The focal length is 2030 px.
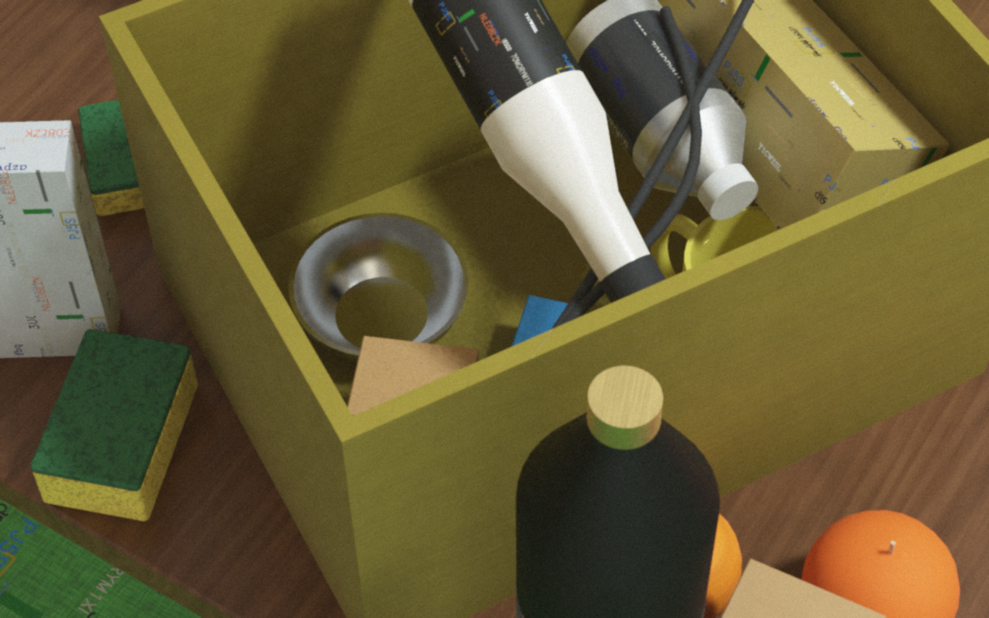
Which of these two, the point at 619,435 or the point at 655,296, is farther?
the point at 655,296

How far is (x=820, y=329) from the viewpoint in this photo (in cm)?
105.0

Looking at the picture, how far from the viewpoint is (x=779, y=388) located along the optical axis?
1078mm

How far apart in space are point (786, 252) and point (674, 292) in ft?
0.204

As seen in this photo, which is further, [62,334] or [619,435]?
[62,334]

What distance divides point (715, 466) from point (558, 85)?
0.785 ft

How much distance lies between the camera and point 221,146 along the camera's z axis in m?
1.170

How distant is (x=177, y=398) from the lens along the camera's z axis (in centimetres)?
115.2

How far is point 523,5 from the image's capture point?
1.021 metres

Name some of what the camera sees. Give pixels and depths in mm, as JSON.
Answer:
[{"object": "sponge", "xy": [115, 425], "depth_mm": 1129}]

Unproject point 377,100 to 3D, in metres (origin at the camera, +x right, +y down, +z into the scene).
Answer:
(-0.070, -0.124, 1.207)

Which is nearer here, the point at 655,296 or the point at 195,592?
the point at 655,296

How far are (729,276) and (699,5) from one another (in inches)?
9.36

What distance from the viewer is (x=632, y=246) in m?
1.010

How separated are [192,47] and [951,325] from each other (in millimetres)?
444

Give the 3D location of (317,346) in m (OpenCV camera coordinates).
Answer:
(-0.105, 0.022, 1.204)

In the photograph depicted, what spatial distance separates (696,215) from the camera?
1.260 metres

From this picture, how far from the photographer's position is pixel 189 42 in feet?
3.597
